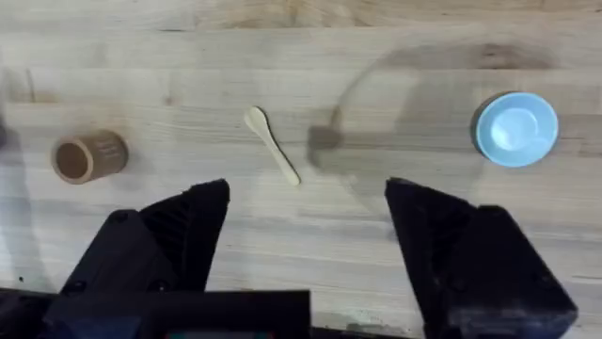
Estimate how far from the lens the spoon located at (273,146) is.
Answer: Roughly 420 mm.
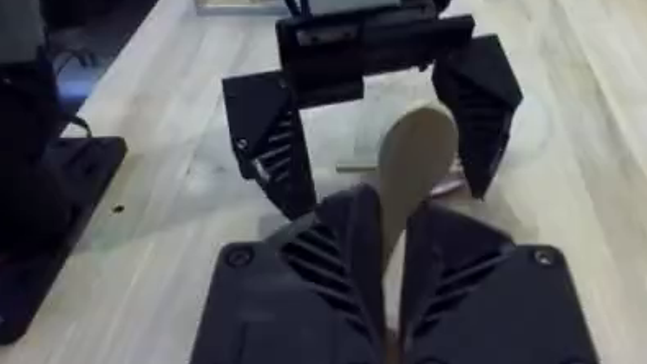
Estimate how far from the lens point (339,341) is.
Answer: Roughly 118 mm.
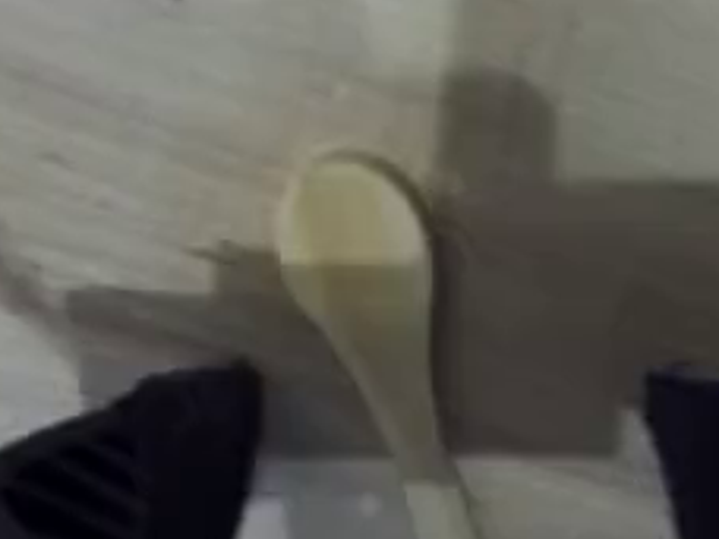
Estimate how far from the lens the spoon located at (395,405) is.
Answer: Roughly 199 mm.
